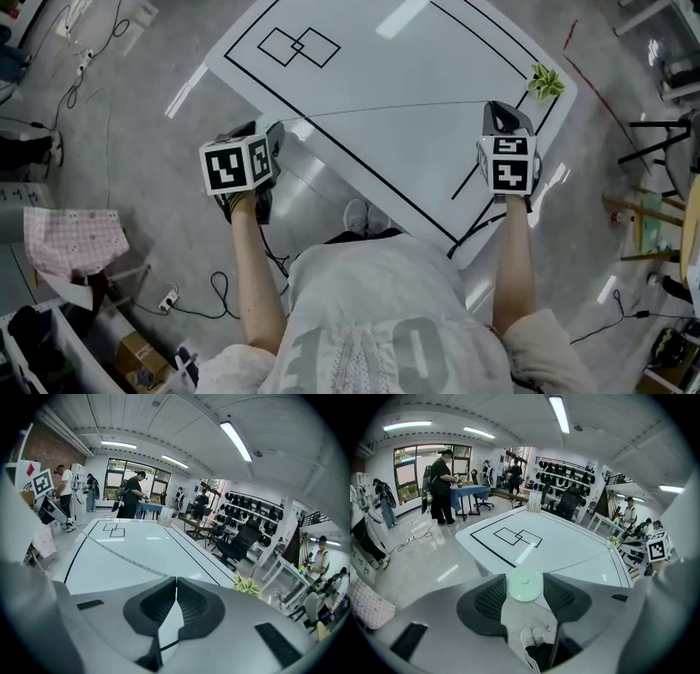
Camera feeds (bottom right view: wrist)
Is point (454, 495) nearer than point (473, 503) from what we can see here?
Yes

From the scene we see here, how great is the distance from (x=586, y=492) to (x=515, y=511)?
296.8 centimetres

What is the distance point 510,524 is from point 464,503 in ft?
10.087

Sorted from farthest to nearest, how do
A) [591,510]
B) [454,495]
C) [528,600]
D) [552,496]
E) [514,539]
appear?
1. [591,510]
2. [552,496]
3. [454,495]
4. [514,539]
5. [528,600]

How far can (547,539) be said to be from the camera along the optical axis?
0.348m

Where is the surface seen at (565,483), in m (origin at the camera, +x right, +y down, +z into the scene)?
(1.410, -1.709, 2.356)

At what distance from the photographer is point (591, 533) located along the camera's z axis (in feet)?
1.642

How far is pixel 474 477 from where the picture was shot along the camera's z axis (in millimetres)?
1801

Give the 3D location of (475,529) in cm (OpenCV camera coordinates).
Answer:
(-19.6, -1.9, 30.7)

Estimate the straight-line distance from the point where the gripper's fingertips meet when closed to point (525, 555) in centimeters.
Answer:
14.6

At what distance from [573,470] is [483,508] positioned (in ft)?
10.402

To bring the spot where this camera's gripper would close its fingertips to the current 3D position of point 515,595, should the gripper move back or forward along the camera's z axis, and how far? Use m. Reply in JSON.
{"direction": "back", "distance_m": 0.031}

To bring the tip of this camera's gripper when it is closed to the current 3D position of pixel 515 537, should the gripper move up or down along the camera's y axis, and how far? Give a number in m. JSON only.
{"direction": "up", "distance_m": 0.042}

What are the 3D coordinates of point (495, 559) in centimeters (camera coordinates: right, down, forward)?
(-8.0, 7.3, 22.0)

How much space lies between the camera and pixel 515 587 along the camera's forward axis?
0.085m

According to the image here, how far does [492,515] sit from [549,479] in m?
2.337

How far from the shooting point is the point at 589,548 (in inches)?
13.85

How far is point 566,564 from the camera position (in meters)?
0.250

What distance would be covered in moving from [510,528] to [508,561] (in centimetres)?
16.6

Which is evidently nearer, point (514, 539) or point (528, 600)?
point (528, 600)

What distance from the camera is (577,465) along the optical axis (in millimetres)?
5588

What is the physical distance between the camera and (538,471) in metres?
2.607

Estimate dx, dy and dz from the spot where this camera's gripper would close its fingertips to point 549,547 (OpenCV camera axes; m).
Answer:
(0.092, 0.000, 0.196)

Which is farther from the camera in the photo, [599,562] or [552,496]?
[552,496]

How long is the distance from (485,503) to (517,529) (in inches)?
102.63

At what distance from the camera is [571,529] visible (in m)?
0.474

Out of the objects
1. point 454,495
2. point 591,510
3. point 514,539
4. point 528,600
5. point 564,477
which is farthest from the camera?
point 591,510
